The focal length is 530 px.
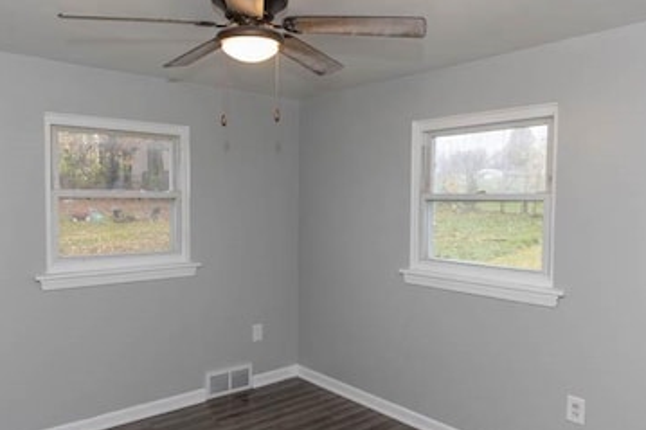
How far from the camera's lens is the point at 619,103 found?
8.78ft

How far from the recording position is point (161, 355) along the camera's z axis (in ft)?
12.5

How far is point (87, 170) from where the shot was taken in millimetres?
3530

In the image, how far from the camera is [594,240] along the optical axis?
2779 mm

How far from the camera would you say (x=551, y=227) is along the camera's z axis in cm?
299

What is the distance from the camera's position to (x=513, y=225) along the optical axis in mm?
3221

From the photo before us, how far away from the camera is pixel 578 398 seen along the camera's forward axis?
9.33 feet

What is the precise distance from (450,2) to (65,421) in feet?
10.9

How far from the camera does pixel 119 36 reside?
2826mm

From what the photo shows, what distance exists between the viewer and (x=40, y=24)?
263 cm

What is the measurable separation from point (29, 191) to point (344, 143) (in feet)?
7.23

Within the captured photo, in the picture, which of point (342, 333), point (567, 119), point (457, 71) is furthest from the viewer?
point (342, 333)

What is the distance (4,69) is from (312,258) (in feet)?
8.37

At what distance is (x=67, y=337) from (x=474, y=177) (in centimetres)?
280

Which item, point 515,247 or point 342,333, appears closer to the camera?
point 515,247

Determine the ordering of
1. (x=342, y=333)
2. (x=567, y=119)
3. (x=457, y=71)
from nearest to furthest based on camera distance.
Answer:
1. (x=567, y=119)
2. (x=457, y=71)
3. (x=342, y=333)

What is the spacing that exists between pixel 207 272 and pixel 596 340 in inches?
103

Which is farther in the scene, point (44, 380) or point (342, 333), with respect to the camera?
point (342, 333)

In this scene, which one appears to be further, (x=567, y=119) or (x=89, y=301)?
(x=89, y=301)

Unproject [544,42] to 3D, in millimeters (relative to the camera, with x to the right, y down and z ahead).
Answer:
(1190, -927, 2918)

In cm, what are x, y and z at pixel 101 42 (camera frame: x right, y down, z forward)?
(-121, -94, 292)

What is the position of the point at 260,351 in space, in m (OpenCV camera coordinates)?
(-0.52, 1.13, 4.39)

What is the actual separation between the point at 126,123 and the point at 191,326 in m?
1.54
